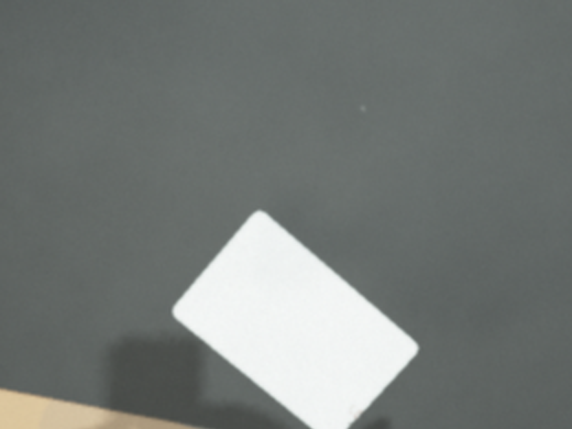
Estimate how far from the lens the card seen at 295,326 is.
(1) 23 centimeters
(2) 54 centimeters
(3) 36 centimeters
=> 1
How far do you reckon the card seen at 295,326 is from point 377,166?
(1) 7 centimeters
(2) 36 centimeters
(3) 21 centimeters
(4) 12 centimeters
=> 1
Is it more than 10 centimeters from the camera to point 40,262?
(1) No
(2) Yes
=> 2
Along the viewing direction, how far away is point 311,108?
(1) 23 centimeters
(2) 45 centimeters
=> 1
